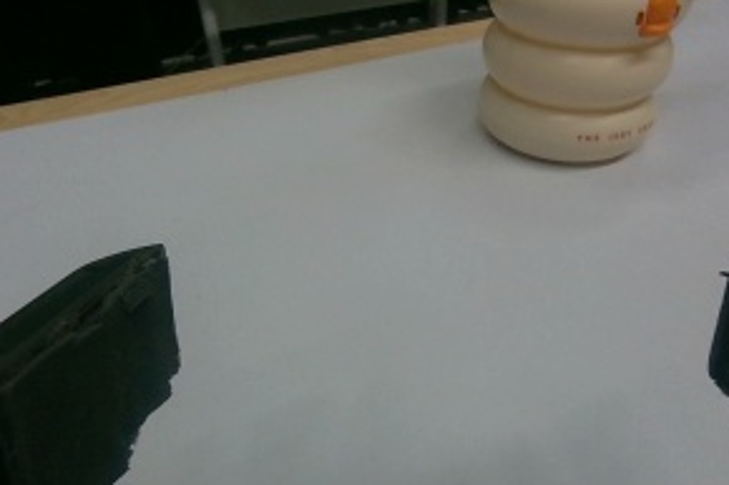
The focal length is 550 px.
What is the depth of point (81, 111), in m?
0.412
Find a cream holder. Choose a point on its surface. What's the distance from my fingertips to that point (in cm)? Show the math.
Where the fingertips would meet: at (438, 285), depth ≈ 11.4 cm
Cream holder: at (579, 49), depth ≈ 26.7 cm
Forward = object depth - fingertip depth = 26.7 - 11.4 = 15.3 cm
Right of the fingertips ≈ 8.2 cm
Down from the fingertips ≈ -10.6 cm
Total distance = √(forward² + right² + down²) = √(15.3² + 8.2² + (-10.6)²) = 20.3 cm
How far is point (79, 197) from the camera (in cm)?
29.1
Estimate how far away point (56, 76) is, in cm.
168.1
